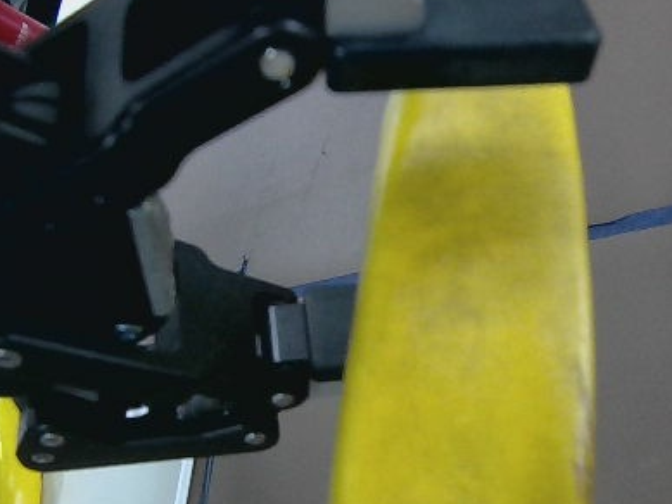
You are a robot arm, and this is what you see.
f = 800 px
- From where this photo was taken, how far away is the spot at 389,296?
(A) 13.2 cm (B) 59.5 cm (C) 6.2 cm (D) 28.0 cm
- (A) 13.2 cm
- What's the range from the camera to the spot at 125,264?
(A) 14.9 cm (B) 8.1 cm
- (A) 14.9 cm
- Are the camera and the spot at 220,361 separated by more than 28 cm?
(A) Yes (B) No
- (B) No
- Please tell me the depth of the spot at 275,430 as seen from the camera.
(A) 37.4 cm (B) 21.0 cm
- (B) 21.0 cm
